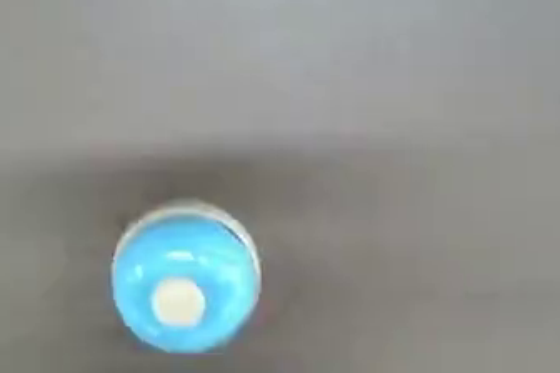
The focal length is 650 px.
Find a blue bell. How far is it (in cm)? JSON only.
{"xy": [185, 300], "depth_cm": 24.9}
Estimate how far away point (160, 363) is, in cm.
29.6
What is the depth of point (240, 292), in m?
0.264
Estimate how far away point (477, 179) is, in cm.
27.8
